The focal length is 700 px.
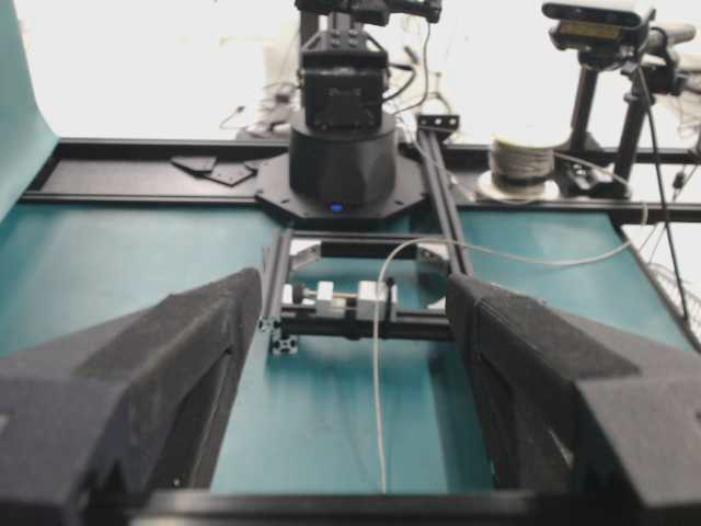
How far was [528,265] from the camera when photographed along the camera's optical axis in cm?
72.0

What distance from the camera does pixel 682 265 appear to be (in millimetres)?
720

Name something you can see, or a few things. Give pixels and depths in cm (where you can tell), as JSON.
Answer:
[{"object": "white clamp", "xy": [372, 297], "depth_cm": 56.7}, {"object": "teal table", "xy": [99, 274], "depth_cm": 69.0}, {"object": "wire", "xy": [376, 372]}]

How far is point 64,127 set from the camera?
1051 mm

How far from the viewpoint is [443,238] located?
68.2 cm

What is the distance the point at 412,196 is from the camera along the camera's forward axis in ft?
2.601

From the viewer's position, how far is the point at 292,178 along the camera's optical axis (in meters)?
0.808

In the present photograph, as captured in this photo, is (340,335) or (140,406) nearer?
(140,406)

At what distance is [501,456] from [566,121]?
3.122 feet

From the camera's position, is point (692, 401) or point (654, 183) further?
point (654, 183)

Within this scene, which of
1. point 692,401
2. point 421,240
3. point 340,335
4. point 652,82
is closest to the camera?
point 692,401

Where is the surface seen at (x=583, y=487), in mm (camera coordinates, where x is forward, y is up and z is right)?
(91, -30, 32)

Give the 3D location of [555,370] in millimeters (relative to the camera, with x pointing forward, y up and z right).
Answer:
(98, -16, 30)

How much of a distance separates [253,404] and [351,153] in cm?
31.8

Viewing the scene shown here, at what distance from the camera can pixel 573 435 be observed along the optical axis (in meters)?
0.093

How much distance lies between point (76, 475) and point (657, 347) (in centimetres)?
8.4

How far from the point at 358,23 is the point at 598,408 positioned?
725 millimetres

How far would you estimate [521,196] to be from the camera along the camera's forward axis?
0.817 meters
